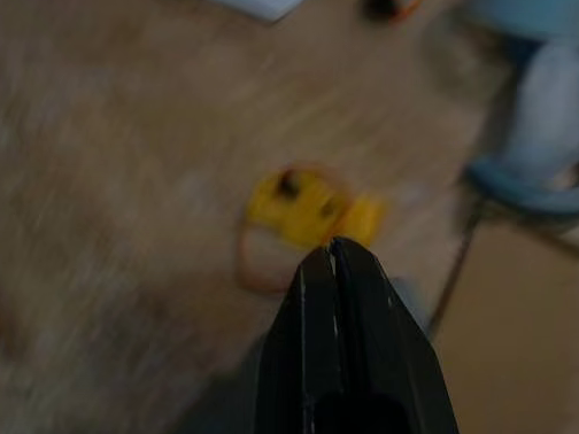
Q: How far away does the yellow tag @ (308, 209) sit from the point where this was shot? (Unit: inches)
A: 6.6in
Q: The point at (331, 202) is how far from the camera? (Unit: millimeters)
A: 169mm
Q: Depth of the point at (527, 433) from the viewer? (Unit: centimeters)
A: 12.9cm
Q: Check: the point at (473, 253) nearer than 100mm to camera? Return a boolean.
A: false
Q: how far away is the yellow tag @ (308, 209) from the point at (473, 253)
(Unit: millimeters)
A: 58mm
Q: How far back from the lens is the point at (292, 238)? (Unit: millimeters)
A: 161mm
